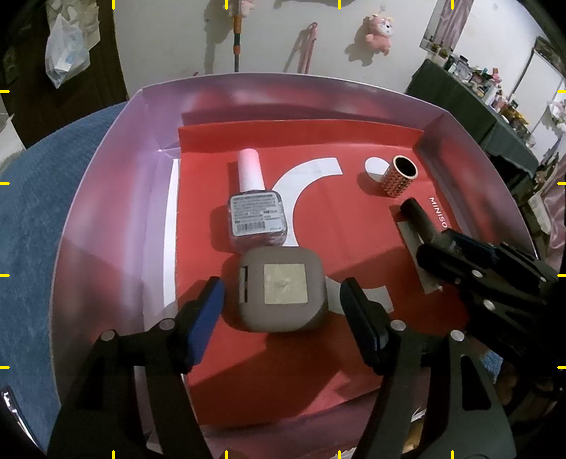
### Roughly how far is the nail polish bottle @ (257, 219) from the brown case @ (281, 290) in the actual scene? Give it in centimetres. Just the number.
4.4

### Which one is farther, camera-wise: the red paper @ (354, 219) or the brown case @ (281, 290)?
red paper

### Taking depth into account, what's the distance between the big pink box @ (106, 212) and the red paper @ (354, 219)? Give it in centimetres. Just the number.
16.6

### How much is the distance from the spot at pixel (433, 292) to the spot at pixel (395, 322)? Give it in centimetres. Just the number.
9.9

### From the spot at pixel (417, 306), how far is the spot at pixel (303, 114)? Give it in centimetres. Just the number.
18.2

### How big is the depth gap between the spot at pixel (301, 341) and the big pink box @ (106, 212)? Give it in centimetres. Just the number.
2.3

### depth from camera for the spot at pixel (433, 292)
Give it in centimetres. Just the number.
13.7

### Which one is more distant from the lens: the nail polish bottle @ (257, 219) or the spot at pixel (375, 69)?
spot at pixel (375, 69)

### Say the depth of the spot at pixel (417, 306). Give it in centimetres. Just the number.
13.1

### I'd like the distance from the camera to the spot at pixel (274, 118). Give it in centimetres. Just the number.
17.3

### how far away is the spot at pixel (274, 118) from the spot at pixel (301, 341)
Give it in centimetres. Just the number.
17.1

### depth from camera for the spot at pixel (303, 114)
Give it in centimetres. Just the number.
17.5

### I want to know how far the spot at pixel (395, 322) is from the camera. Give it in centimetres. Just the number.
7.3

